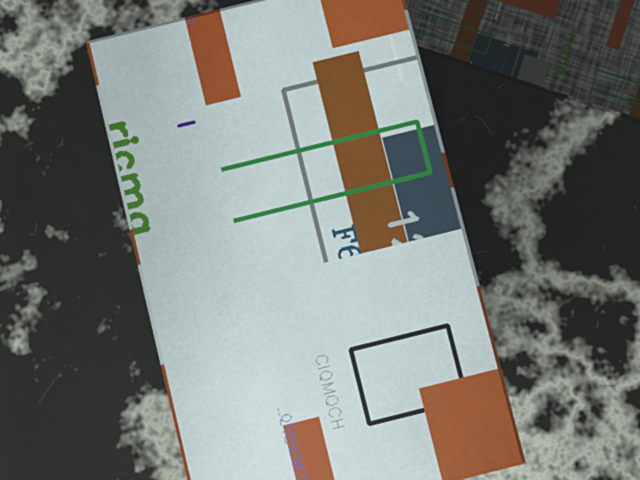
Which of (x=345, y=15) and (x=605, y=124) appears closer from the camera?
(x=345, y=15)

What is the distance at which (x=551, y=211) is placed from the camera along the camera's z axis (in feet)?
1.053

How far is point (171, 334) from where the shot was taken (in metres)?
0.170

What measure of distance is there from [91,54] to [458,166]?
0.575 ft

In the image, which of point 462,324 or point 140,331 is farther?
point 140,331

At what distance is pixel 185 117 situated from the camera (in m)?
0.174

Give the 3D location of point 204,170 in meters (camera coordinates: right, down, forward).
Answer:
(-0.022, -0.013, 0.173)

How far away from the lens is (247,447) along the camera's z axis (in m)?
0.169

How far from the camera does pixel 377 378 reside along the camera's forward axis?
16.9 cm

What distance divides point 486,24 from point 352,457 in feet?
3.622

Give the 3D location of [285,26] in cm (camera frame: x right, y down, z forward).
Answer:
(-0.7, -4.1, 17.5)

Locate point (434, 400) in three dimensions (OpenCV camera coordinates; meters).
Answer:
(0.022, 0.030, 0.169)

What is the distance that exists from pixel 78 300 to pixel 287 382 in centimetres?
17.0

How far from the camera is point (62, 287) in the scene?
1.050ft

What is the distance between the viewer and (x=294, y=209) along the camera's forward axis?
172 millimetres

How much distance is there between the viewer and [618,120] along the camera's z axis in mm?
323

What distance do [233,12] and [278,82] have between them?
0.054 feet

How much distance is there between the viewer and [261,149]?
17.3 cm

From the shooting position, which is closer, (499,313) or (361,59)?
(361,59)

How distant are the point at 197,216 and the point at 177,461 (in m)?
0.167

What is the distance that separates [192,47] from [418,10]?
1.074 m
